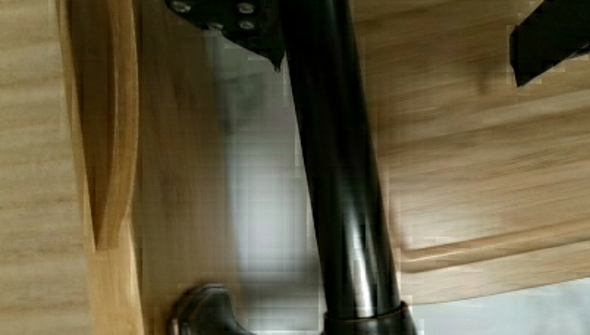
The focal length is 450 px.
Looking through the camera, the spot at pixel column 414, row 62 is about 8 in away.
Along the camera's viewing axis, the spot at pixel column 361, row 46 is 8 in out.
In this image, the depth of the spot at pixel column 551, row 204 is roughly 8 in.
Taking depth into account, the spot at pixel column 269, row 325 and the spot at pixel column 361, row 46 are 5 in apart.
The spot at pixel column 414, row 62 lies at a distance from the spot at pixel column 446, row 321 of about 5 in.
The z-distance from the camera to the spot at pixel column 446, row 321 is 8 in.
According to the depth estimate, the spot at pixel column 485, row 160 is 8 in from the camera.
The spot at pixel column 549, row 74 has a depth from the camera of 8 in.
